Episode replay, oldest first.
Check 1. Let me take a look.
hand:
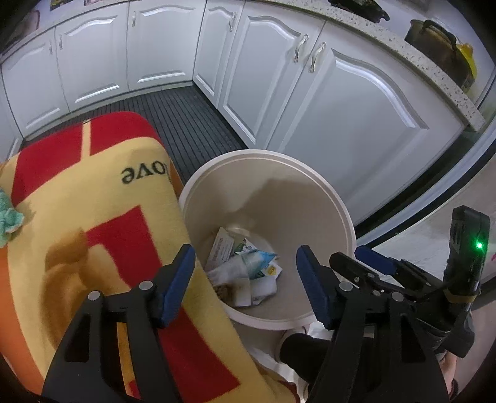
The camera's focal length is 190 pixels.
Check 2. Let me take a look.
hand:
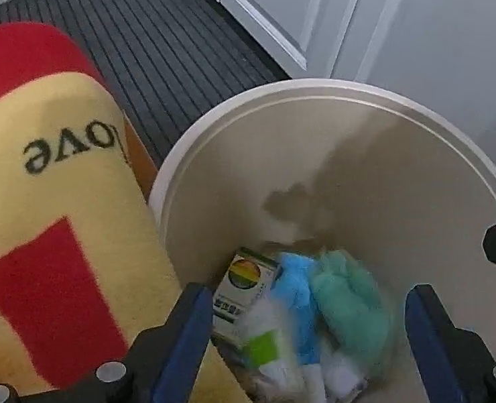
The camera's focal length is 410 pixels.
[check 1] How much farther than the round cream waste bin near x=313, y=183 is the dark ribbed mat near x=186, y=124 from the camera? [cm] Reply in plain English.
63.2 centimetres farther.
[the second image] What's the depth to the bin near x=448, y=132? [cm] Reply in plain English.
Roughly 29.5 centimetres from the viewpoint.
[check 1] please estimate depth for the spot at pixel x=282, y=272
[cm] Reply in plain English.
About 43.5 centimetres.
